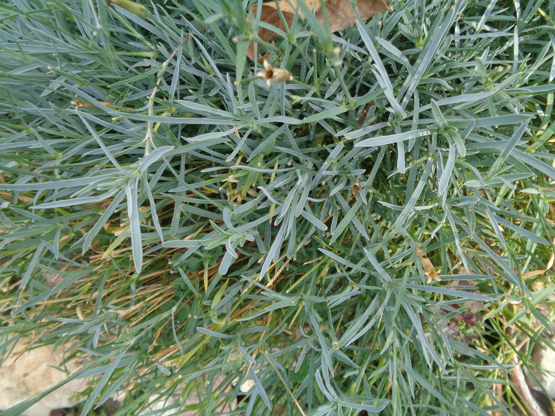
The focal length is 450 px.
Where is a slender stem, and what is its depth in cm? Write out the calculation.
Location: (152, 101)
Opposite edges: (144, 153), (187, 36)
Apparent size = √((187 - 144)² + (153 - 36)²) = 125 px
Physical size ≈ 7.1 cm
Distance from the camera = focal length × physical size / apparent size = 450 × 7.1 / 125 = 25.6 cm
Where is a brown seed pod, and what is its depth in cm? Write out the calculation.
Location: (273, 74)
Opposite edges: (257, 71), (292, 77)
Apparent size = √((292 - 257)² + (77 - 71)²) = 36 px
Physical size ≈ 1.5 cm
Distance from the camera = focal length × physical size / apparent size = 450 × 1.5 / 36 = 18.8 cm
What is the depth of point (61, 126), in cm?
32.0
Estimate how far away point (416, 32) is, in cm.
29.2
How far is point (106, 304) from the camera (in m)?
0.347
